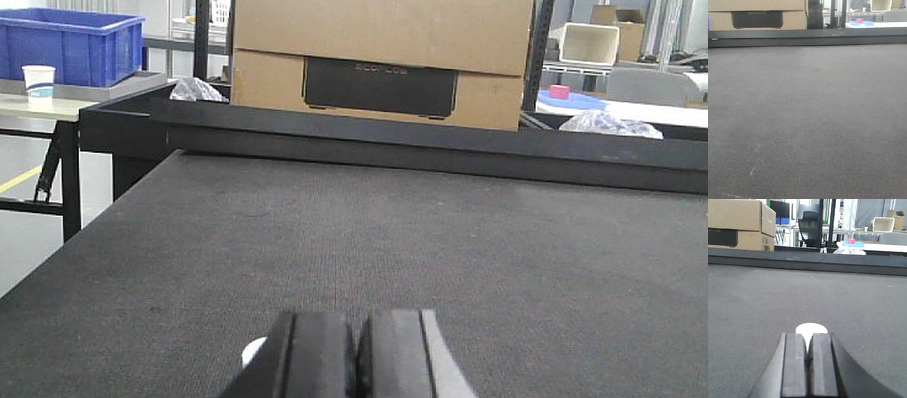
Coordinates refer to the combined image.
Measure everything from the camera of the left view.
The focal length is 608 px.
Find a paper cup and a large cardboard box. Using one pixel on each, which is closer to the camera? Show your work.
Paper cup: pixel (39, 81), depth ≈ 142.2 cm
Large cardboard box: pixel (378, 46), depth ≈ 93.3 cm
Compare the depths: 93.3 < 142.2
Answer: large cardboard box
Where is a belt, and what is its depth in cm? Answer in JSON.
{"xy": [458, 255], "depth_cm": 63.8}
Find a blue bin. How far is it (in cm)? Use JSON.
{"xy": [65, 44], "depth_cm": 149.9}
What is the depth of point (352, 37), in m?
0.930
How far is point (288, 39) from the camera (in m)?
0.932
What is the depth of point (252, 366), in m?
0.093
